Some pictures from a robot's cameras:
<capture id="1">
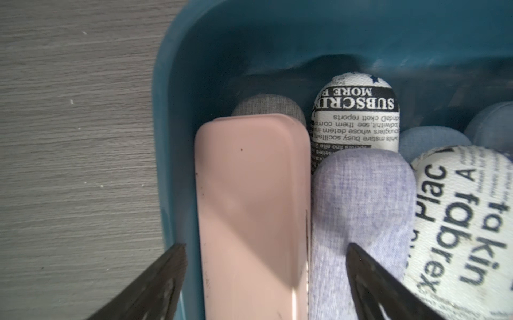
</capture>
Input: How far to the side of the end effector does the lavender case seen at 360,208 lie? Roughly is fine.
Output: Right: 2 inches.
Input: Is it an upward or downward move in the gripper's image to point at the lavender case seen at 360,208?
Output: Up.
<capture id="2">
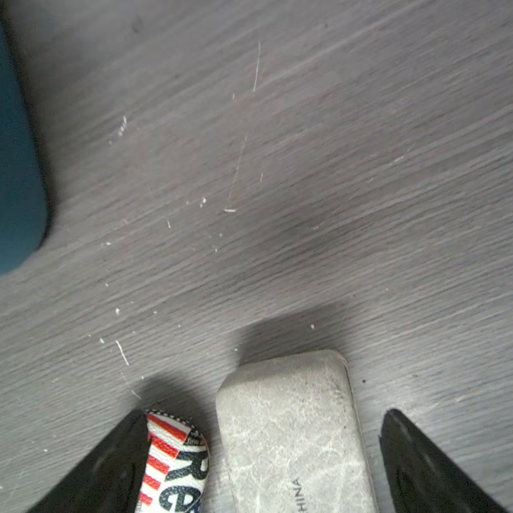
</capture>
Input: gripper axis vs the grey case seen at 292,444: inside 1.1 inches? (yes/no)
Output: No.
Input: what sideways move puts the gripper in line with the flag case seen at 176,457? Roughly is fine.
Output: Left: 2 inches.
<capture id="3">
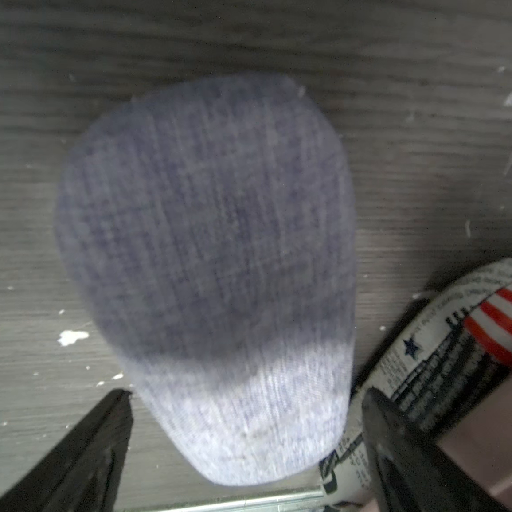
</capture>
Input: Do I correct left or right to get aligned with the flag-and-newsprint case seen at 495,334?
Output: Right.
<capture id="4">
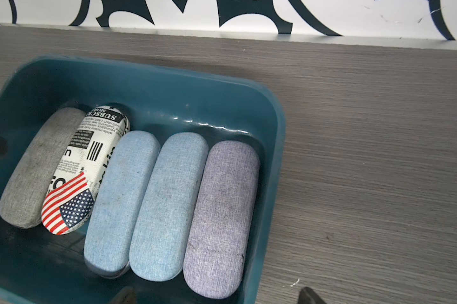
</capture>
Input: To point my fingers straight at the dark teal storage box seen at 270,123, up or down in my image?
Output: Up.
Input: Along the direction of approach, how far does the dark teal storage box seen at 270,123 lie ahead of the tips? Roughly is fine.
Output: 6 inches.
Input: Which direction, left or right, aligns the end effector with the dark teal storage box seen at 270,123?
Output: Right.
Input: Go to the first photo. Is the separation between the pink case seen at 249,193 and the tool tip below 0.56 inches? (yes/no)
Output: No.
